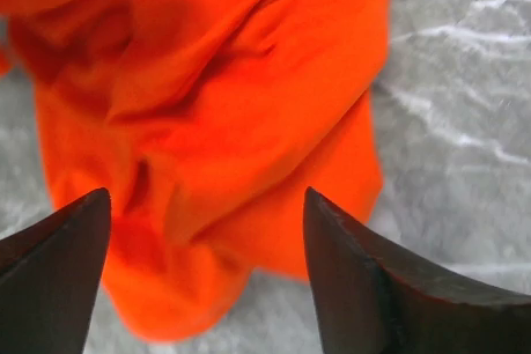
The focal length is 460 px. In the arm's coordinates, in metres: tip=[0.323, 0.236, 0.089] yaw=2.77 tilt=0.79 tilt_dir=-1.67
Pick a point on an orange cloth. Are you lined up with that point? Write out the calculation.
Orange cloth: at (194, 13)
Where the gripper would land, going straight down: (210, 196)
Error right in the picture ≈ -0.008 m
Error up in the picture ≈ 0.062 m
Picture right, in the arm's axes = (cos(yaw), sin(yaw)) = (cos(2.77), sin(2.77)) = (-0.932, 0.363)
Picture up, in the arm's axes = (-sin(yaw), cos(yaw)) = (-0.363, -0.932)
Move = error right * picture right + error up * picture up = -0.008 * (-0.932, 0.363) + 0.062 * (-0.363, -0.932) = (-0.015, -0.061) m
Target = tip + move = (0.323, 0.236) + (-0.015, -0.061) = (0.308, 0.175) m
Length of the move = sqrt((-0.015)^2 + (-0.061)^2) = 0.063 m
Lined up (within 0.02 m)? 0.063 >= 0.02, so no
